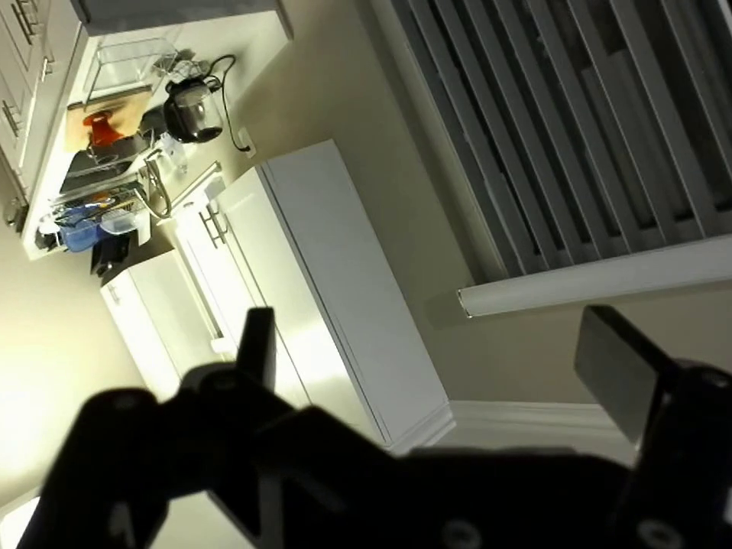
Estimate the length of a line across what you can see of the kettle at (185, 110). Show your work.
True size ≈ 23.3 cm
Edges: (163, 111), (218, 109)
Size in the image = √((218 − 163)² + (111 − 109)²) = 55 px
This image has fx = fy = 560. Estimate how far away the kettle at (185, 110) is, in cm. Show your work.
Depth = focal length × true size / size in the image = 560 × 23.3 / 55 = 237.2 cm
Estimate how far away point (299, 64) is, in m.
2.011
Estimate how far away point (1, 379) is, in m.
3.645
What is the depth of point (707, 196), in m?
1.139
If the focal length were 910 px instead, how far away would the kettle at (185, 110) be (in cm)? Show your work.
Depth = focal length × true size / size in the image = 910 × 23.3 / 55 = 385.5 cm
